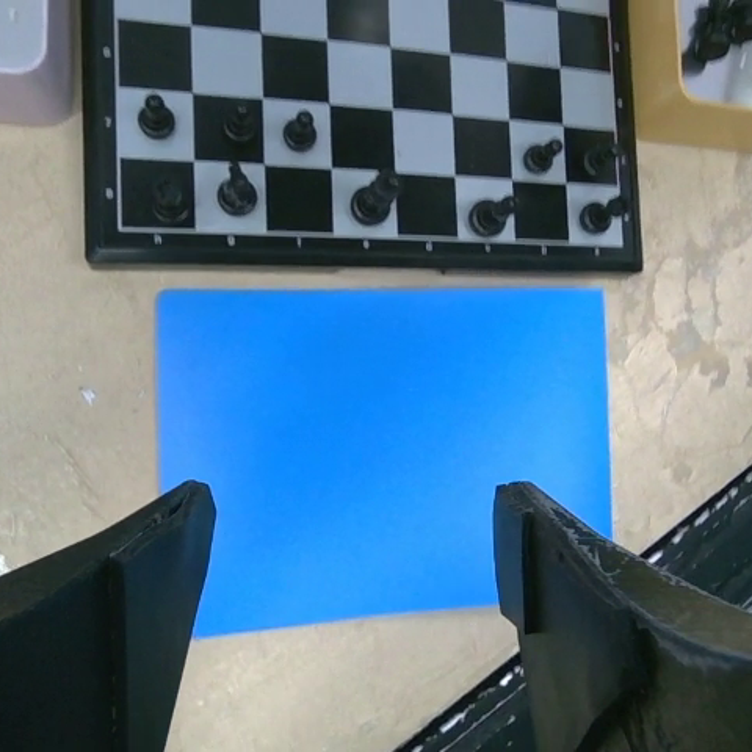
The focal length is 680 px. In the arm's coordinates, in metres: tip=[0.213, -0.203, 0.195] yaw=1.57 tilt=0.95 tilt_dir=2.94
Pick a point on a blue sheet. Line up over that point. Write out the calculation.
Blue sheet: at (361, 403)
Spot straight below the gripper: (277, 469)
Error right in the picture ~ 0.040 m
Error up in the picture ~ 0.031 m
Picture right, in the arm's axes = (cos(yaw), sin(yaw)) = (cos(1.57), sin(1.57)) = (0.001, 1.000)
Picture up, in the arm's axes = (-sin(yaw), cos(yaw)) = (-1.000, 0.001)
Move = error right * picture right + error up * picture up = 0.040 * (0.001, 1.000) + 0.031 * (-1.000, 0.001) = (-0.031, 0.040) m
Target = tip + move = (0.213, -0.203) + (-0.031, 0.040) = (0.182, -0.163) m
Length of the move = sqrt((-0.031)**2 + 0.040**2) = 0.051 m
Lined up before moving (within 0.02 m)? 0.051 >= 0.02, so no
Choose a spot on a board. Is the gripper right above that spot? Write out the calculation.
Board: at (439, 85)
Spot straight below the gripper: (277, 469)
Error right in the picture ~ 0.075 m
Error up in the picture ~ 0.190 m
Picture right, in the arm's axes = (cos(yaw), sin(yaw)) = (cos(1.57), sin(1.57)) = (0.001, 1.000)
Picture up, in the arm's axes = (-sin(yaw), cos(yaw)) = (-1.000, 0.001)
Move = error right * picture right + error up * picture up = 0.075 * (0.001, 1.000) + 0.190 * (-1.000, 0.001) = (-0.190, 0.075) m
Target = tip + move = (0.213, -0.203) + (-0.190, 0.075) = (0.023, -0.128) m
Length of the move = sqrt((-0.190)**2 + 0.075**2) = 0.204 m
Lined up (within 0.02 m)? 0.204 >= 0.02, so no
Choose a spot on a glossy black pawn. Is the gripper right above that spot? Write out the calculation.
Glossy black pawn: at (375, 196)
Spot straight below the gripper: (277, 469)
Error right in the picture ~ 0.039 m
Error up in the picture ~ 0.125 m
Picture right, in the arm's axes = (cos(yaw), sin(yaw)) = (cos(1.57), sin(1.57)) = (0.001, 1.000)
Picture up, in the arm's axes = (-sin(yaw), cos(yaw)) = (-1.000, 0.001)
Move = error right * picture right + error up * picture up = 0.039 * (0.001, 1.000) + 0.125 * (-1.000, 0.001) = (-0.125, 0.039) m
Target = tip + move = (0.213, -0.203) + (-0.125, 0.039) = (0.088, -0.164) m
Length of the move = sqrt((-0.125)**2 + 0.039**2) = 0.131 m
Lined up (within 0.02 m)? 0.131 >= 0.02, so no
